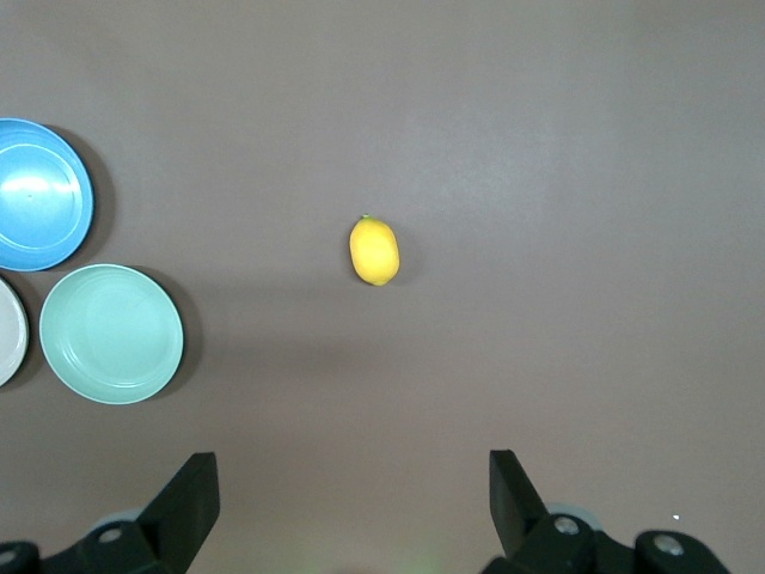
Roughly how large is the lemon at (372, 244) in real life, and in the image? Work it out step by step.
Actual size ≈ 9.2 cm
Edges: (366, 214), (380, 284)
Size in pixels = √((380 - 366)² + (284 - 214)²) = 71 px
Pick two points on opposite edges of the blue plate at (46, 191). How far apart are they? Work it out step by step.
Actual size ≈ 18.5 cm
Edges: (46, 128), (46, 268)
Size in pixels = 268 - 128 = 140 px
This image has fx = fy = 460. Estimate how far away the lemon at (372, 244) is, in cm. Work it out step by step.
Distance = focal length · actual size / size in pixels = 460 · 9.2 / 71 = 59.6 cm
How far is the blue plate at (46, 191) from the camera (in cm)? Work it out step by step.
Distance = focal length · actual size / size in pixels = 460 · 18.5 / 140 = 60.8 cm
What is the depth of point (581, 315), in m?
0.636
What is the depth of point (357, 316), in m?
0.645
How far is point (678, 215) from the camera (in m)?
0.610
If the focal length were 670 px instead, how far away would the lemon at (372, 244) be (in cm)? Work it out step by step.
Distance = focal length · actual size / size in pixels = 670 · 9.2 / 71 = 86.8 cm
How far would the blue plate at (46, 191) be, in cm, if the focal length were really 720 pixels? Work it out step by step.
Distance = focal length · actual size / size in pixels = 720 · 18.5 / 140 = 95.1 cm
